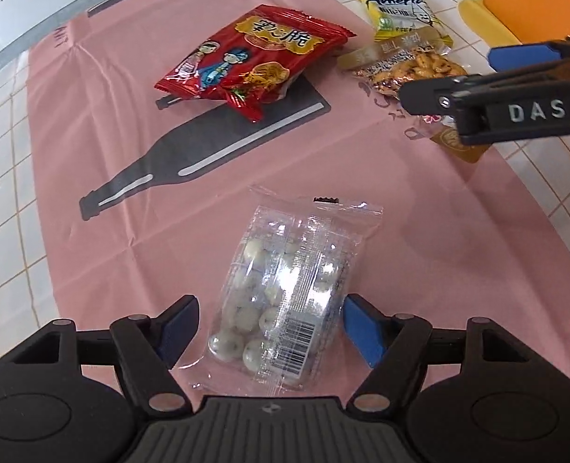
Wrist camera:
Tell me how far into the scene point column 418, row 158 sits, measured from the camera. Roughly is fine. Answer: 20 cm
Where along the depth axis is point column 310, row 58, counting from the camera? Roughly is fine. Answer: 21 cm
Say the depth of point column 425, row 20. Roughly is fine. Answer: 23 cm
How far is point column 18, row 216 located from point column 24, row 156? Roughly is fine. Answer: 6 cm
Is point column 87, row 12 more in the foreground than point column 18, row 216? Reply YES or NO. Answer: NO
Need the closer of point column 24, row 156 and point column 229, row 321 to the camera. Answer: point column 229, row 321
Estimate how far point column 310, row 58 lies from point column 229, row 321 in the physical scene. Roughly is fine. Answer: 17 cm
